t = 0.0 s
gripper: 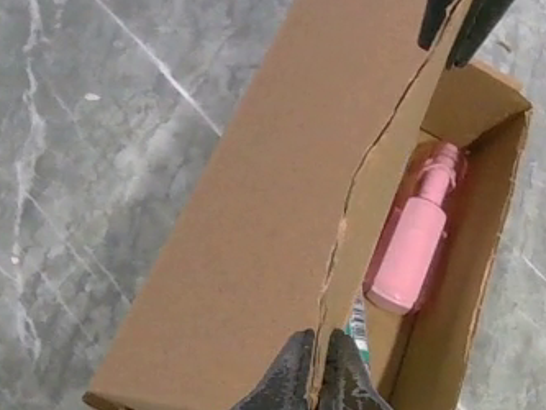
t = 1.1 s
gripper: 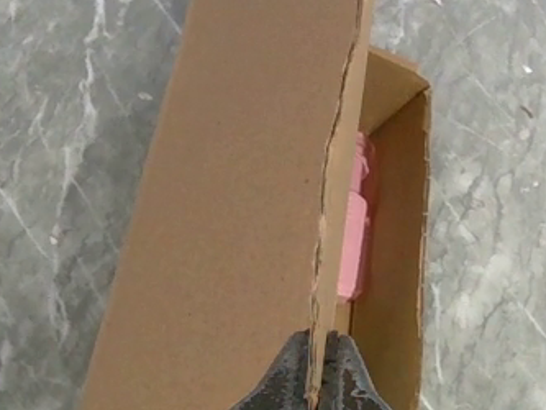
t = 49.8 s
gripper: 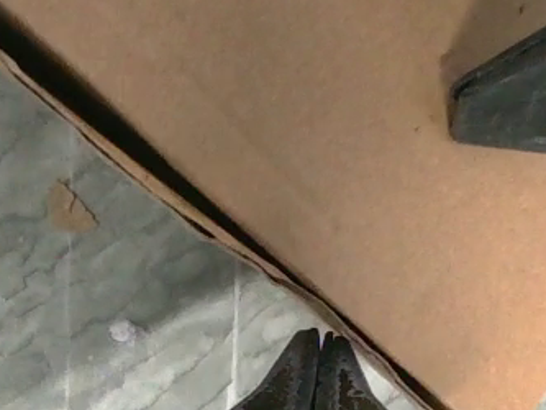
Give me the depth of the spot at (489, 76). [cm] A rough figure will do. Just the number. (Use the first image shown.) 29
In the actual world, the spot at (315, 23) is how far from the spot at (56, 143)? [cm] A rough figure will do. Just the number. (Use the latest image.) 6
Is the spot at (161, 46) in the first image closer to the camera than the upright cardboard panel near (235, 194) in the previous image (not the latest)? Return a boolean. False
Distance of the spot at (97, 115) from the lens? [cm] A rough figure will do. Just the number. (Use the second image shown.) 31
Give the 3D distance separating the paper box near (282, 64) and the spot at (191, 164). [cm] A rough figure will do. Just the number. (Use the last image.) 2
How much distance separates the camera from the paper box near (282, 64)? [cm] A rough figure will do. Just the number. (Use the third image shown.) 11
